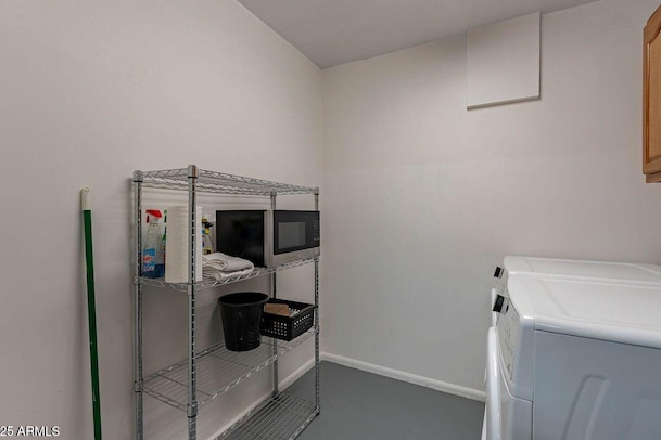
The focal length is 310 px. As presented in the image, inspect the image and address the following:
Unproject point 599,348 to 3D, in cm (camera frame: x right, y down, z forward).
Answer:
(60, 29, 70)

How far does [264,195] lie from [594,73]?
80.9 inches

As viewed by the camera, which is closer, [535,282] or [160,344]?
[535,282]

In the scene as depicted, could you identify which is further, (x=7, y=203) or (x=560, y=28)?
(x=560, y=28)

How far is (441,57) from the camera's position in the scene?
216cm

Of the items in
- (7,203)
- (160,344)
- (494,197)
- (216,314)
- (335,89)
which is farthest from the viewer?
(335,89)

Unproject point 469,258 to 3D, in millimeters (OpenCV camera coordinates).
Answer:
(932, 258, 2099)

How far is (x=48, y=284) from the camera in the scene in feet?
3.45

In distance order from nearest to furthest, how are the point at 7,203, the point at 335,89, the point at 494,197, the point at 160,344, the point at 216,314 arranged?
the point at 7,203 → the point at 160,344 → the point at 216,314 → the point at 494,197 → the point at 335,89

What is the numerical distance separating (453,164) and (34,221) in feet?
7.10

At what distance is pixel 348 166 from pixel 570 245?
1549mm

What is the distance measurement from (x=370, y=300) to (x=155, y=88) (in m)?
1.94

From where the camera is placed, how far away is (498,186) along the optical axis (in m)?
2.01

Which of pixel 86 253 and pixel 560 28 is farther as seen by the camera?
pixel 560 28

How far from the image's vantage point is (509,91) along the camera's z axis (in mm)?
1934

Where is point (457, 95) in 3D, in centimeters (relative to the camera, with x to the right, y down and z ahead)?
(86, -84, 211)

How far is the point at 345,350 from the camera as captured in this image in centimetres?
256

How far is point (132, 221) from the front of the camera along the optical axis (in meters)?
1.30

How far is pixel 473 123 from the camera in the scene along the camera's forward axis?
81.6 inches

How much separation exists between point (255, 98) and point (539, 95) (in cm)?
173

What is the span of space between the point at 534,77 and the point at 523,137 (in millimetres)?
347

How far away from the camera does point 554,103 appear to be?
73.1 inches

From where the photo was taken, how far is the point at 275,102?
2.11 m
